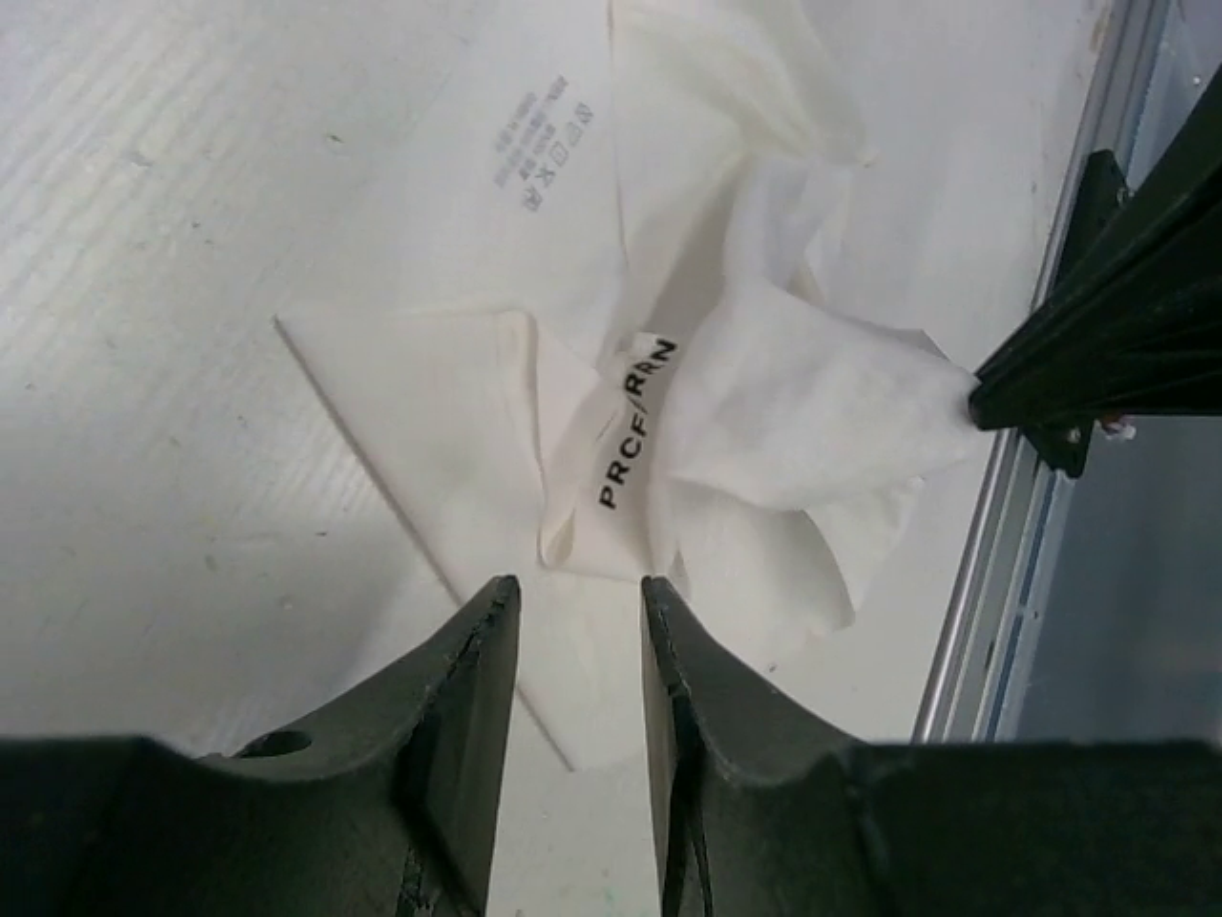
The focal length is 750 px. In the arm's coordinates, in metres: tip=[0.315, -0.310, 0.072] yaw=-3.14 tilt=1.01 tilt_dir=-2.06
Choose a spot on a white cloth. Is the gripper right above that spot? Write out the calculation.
White cloth: at (587, 386)
Spot straight below the gripper: (459, 558)
Offset right in the image ≈ 0.040 m
Offset up in the image ≈ 0.047 m
Image right, in the arm's axes = (cos(yaw), sin(yaw)) = (cos(-3.14), sin(-3.14)) = (-1.000, -0.002)
Image up, in the arm's axes = (-sin(yaw), cos(yaw)) = (0.002, -1.000)
Move = offset right * image right + offset up * image up = 0.040 * (-1.000, -0.002) + 0.047 * (0.002, -1.000) = (-0.040, -0.047) m
Goal = tip + move = (0.315, -0.310) + (-0.040, -0.047) = (0.275, -0.357) m
Length of the move = sqrt((-0.040)^2 + (-0.047)^2) = 0.062 m
Lined up (within 0.02 m)? 0.062 >= 0.02, so no
